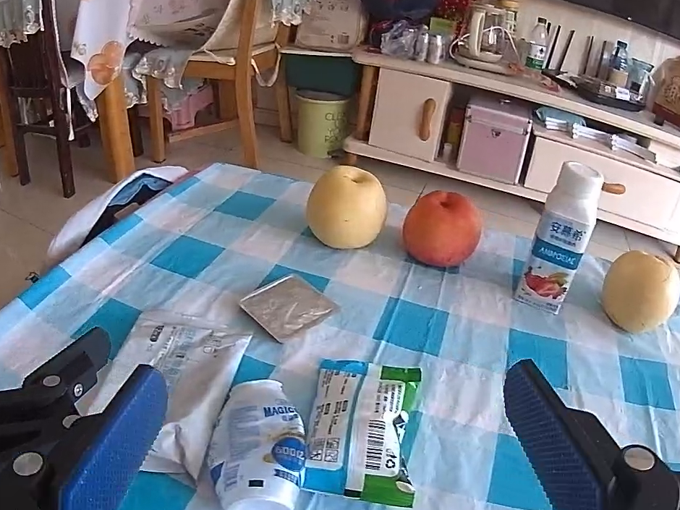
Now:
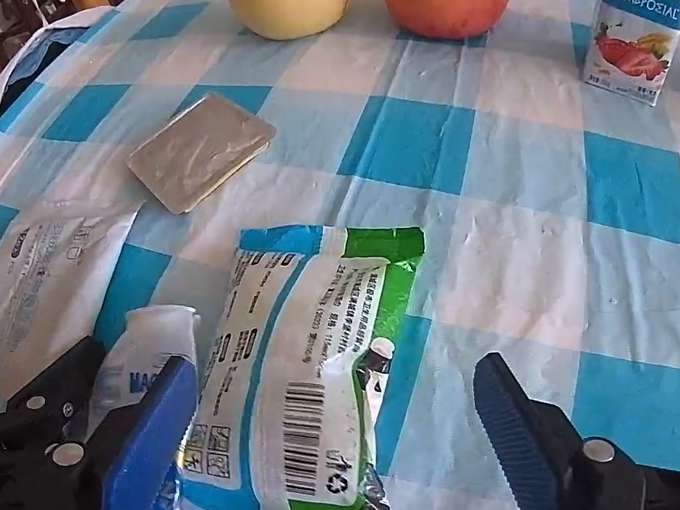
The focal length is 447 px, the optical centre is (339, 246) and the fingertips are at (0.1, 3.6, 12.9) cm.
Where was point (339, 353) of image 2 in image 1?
[390, 411]
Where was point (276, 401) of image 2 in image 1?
[364, 426]
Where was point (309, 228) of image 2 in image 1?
[360, 363]
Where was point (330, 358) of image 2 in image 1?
[386, 412]
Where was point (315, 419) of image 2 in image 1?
[381, 435]
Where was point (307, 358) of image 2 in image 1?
[376, 411]
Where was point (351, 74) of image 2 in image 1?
[378, 281]
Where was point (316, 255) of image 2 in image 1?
[367, 375]
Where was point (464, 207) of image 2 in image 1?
[440, 362]
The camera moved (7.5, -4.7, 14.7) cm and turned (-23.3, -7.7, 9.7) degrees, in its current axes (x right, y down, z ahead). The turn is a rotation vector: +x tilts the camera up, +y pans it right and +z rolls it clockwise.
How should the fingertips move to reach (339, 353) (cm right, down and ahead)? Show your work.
Match in image 1: (390, 411)
Lens distortion: too large to triangulate
Depth by eye ≈ 12.3 cm
Right of the camera = (x - centre x) × depth / focal length = (339 - 339) × 12.3 / 447 = 0.0 cm
Down from the camera = (y - centre y) × depth / focal length = (353 - 246) × 12.3 / 447 = 2.9 cm
Offset = (right, down, depth) - fingertips = (0.0, 2.9, 12.3) - (0.1, 3.6, 12.9) = (-0.1, -0.7, -0.6) cm
If I closed now, would that point be between the fingertips? yes
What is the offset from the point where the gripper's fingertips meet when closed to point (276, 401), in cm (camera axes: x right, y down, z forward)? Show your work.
Match in image 1: (364, 426)
Lens distortion: too large to triangulate
Depth by eye ≈ 11.4 cm
Right of the camera ≈ -1.7 cm
Down from the camera ≈ 4.1 cm
Offset = (right, down, depth) - fingertips = (-1.7, 4.1, 11.4) - (0.1, 3.6, 12.9) = (-1.8, 0.5, -1.5) cm
If I closed now, would that point be between the fingertips? yes
